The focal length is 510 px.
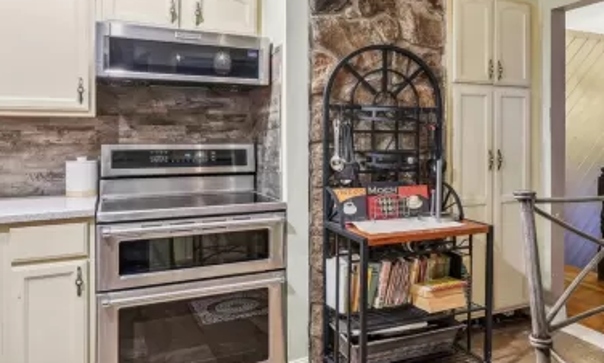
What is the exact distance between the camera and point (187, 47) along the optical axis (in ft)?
8.42

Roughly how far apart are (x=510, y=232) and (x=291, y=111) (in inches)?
62.5

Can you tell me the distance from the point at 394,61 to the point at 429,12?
0.39m

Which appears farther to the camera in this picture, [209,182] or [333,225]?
[209,182]

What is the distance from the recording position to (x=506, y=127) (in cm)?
301

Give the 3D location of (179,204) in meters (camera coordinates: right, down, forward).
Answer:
(-0.56, 0.10, 2.50)

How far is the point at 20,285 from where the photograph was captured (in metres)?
2.27

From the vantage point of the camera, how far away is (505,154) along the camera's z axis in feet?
9.88

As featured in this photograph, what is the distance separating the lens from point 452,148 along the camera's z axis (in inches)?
114

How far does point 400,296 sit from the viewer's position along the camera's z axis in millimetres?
2452

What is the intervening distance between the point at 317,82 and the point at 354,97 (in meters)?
0.22

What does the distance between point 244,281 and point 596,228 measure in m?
3.94

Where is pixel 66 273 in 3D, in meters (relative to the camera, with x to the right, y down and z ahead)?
(-0.97, 0.38, 2.32)

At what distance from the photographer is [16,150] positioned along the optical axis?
2.74 metres

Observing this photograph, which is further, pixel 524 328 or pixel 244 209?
pixel 524 328

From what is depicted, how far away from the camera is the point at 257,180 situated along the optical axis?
9.89ft

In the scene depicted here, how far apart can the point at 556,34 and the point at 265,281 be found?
2348 mm

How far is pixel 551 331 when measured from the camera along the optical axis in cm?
92

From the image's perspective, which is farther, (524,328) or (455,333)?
(524,328)

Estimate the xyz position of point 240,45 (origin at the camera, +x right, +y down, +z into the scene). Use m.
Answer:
(-0.30, -0.71, 2.65)

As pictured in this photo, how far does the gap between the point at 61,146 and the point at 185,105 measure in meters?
0.65
